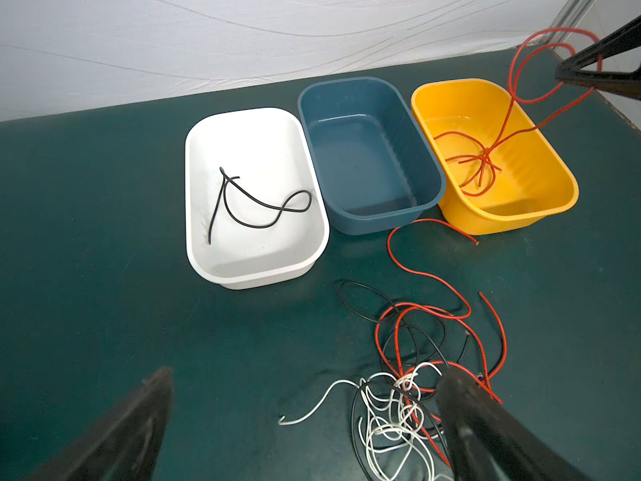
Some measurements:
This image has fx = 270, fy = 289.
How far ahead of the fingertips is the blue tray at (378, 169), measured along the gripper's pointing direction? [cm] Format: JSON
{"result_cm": 36.9}
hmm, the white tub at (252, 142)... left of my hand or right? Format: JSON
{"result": "left"}
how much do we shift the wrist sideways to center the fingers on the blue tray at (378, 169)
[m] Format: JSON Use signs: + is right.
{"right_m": 0.127}
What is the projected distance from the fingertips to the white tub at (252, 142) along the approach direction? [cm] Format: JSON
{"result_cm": 38.9}
